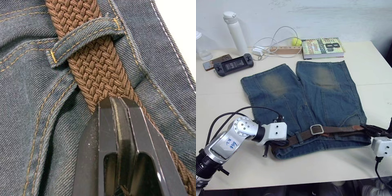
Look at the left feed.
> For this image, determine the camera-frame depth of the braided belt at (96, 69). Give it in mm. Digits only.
93
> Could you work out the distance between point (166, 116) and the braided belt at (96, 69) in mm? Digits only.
48
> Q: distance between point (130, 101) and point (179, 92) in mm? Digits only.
37
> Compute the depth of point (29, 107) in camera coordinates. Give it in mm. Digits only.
97
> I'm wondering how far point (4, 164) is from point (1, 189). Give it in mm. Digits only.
12
